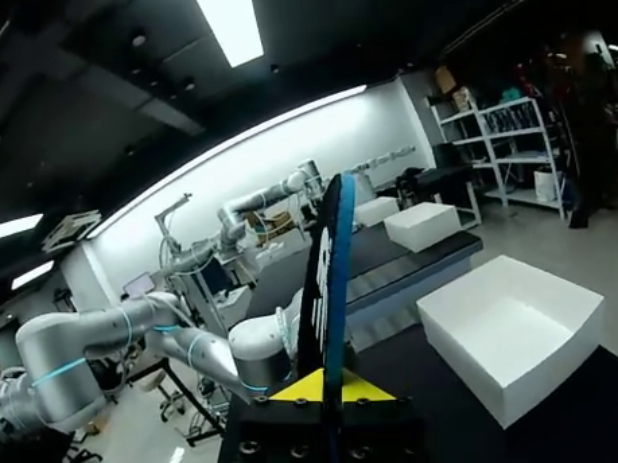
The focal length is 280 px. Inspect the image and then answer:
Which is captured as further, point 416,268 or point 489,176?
point 489,176

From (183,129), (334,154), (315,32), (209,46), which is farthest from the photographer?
(334,154)

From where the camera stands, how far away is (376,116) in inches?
179.84

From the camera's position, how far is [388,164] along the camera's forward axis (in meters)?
4.628

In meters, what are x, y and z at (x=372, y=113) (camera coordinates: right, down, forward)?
(1.053, -2.085, 4.563)

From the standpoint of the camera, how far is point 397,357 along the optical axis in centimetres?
69.9

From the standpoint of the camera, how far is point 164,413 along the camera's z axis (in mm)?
2076

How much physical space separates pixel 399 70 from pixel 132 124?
14.615 feet

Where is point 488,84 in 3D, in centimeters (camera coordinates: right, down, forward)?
(218.4, -197.8, 271.7)

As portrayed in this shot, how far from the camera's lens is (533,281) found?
539 millimetres

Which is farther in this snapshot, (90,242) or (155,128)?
(90,242)

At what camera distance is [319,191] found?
5.153 feet

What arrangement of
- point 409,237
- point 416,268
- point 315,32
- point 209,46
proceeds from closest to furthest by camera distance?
point 416,268, point 409,237, point 209,46, point 315,32

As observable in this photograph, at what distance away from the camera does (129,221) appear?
15.306ft

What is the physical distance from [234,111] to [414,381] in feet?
15.681

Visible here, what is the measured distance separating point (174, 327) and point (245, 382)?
0.243 meters

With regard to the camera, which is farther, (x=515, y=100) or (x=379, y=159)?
(x=379, y=159)

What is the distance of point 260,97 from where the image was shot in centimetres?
438.9

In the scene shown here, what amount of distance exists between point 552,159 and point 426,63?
2.989 metres

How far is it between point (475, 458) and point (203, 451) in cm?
201.1

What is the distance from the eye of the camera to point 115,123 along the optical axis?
10.333 feet

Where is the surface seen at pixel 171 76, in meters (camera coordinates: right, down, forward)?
(-1.759, -2.012, 2.895)

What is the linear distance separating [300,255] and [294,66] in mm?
3596
